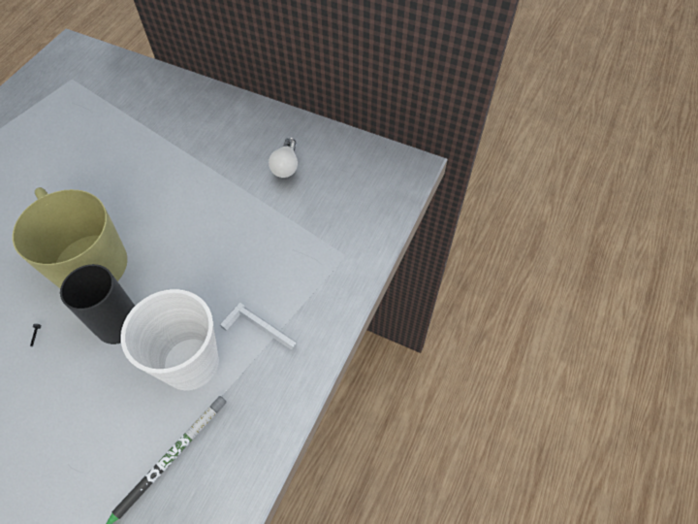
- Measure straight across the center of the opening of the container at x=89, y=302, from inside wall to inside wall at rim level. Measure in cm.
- Around 4cm
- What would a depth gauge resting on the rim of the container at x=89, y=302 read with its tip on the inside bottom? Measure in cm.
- Around 7cm
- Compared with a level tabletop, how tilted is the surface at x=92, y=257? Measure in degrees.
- Around 86 degrees
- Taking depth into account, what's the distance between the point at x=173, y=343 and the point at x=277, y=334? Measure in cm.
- Around 10cm
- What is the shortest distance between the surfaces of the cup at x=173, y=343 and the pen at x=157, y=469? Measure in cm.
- Around 2cm
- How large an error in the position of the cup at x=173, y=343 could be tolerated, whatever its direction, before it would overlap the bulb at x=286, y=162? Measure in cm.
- Around 19cm
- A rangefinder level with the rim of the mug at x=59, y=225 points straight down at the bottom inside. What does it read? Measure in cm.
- Around 7cm
